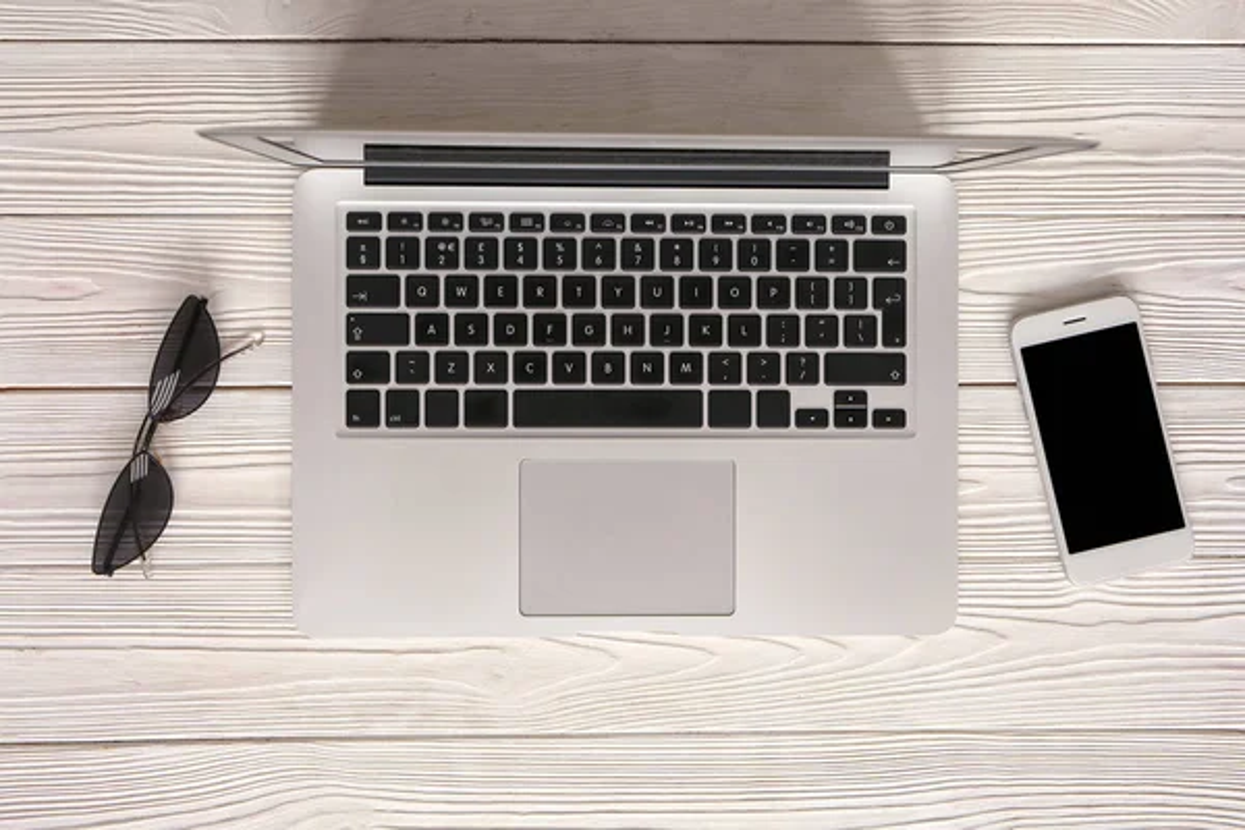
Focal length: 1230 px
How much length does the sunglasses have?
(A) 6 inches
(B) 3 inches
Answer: A
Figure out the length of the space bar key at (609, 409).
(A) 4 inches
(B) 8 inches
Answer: A
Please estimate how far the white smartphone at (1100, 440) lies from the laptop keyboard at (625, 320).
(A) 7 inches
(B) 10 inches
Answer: B
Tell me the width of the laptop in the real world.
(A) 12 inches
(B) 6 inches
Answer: A
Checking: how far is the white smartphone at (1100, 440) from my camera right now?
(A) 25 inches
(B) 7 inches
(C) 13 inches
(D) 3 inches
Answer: A
